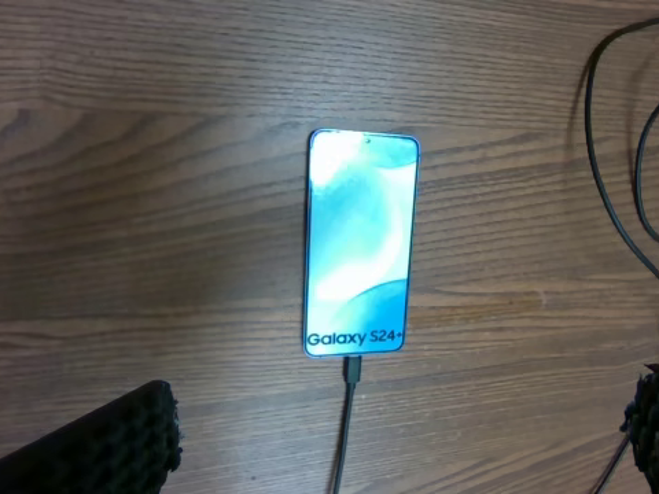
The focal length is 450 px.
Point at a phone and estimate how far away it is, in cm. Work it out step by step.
Position in the image: (361, 162)
Endpoints: (354, 352), (365, 132)
Apparent size = √((365 − 354)² + (352 − 132)²) = 220 px
True size ≈ 15.6 cm
Distance = focal length × true size / apparent size = 450 × 15.6 / 220 = 31.9 cm
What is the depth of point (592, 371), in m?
0.417
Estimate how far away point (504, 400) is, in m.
0.391
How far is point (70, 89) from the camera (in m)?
0.248
